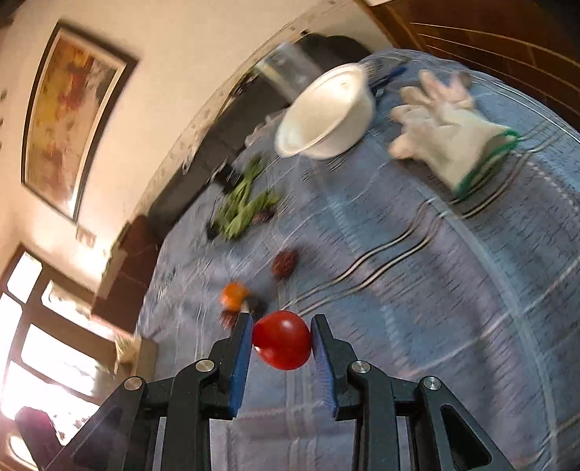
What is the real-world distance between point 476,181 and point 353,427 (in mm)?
170

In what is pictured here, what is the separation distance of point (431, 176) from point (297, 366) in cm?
15.7

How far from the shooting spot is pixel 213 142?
4.118 ft

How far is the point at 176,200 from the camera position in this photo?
1.499 metres

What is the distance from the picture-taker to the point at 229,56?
109.9 cm

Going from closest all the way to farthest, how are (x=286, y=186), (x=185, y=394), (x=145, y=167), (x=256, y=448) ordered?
(x=185, y=394), (x=256, y=448), (x=286, y=186), (x=145, y=167)

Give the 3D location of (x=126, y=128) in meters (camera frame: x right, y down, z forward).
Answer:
(-1.148, -0.805, 1.322)

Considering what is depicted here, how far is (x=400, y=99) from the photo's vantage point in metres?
0.237

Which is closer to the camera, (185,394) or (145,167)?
(185,394)

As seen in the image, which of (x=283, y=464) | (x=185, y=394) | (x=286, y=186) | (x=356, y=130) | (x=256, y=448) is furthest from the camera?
(x=286, y=186)

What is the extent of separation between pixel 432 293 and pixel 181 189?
5.160 feet

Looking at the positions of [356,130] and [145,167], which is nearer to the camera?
[356,130]

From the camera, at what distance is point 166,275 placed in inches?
21.58

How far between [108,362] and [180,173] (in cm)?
288.3

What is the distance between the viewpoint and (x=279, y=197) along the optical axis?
315 mm

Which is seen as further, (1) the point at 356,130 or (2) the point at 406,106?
(1) the point at 356,130

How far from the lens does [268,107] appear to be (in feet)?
3.627

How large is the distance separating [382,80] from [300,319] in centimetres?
34.1

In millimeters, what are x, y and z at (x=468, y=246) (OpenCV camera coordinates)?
(103, 4, 112)

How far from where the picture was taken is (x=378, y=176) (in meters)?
0.198

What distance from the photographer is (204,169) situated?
1.339m

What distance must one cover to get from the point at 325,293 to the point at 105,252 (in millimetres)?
2959

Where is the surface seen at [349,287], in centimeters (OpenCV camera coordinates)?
(4.2, 3.6, 16.2)
